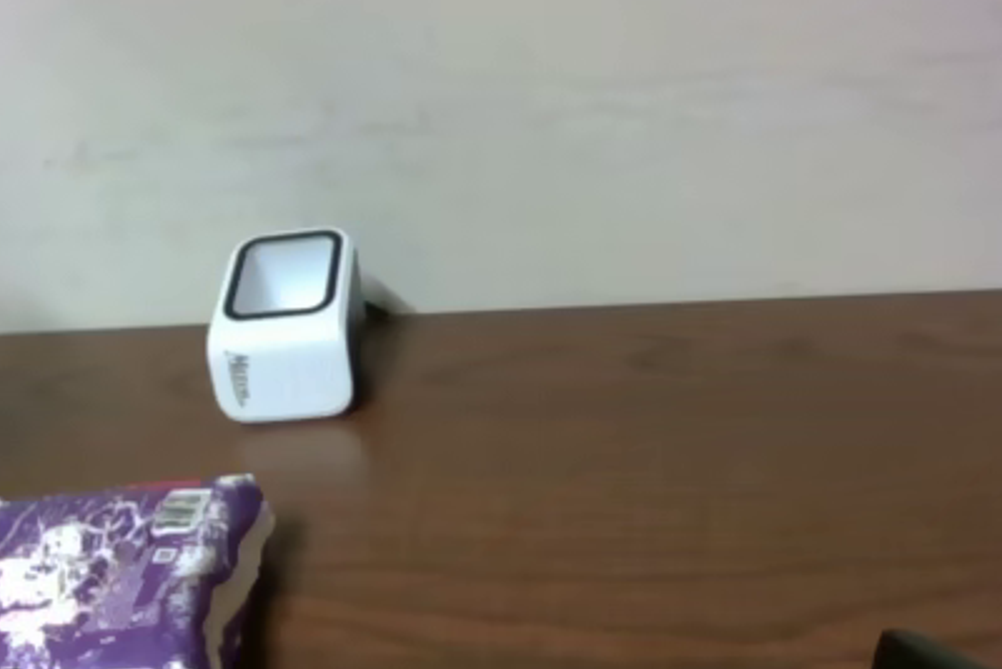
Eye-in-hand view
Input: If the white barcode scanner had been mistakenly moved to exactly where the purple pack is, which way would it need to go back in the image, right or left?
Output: Right
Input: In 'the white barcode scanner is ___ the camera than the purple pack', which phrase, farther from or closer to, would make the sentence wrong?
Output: Closer to
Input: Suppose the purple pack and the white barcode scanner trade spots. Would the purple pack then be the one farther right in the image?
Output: Yes
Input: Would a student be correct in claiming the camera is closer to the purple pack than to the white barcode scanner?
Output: Yes
